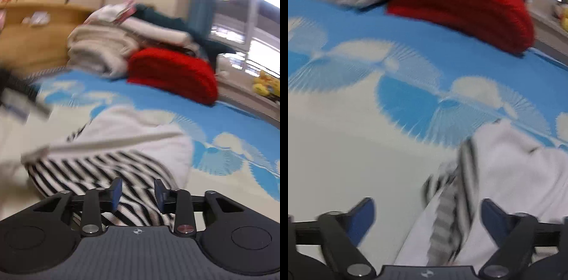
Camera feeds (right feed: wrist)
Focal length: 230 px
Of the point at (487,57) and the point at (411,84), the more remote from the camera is the point at (487,57).
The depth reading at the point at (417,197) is 31.7 cm.
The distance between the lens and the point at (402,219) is 28.7 cm.
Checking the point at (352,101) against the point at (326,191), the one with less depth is the point at (326,191).
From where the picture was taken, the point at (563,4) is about 132.4 cm away.
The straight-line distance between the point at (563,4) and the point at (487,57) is 127.8 cm.
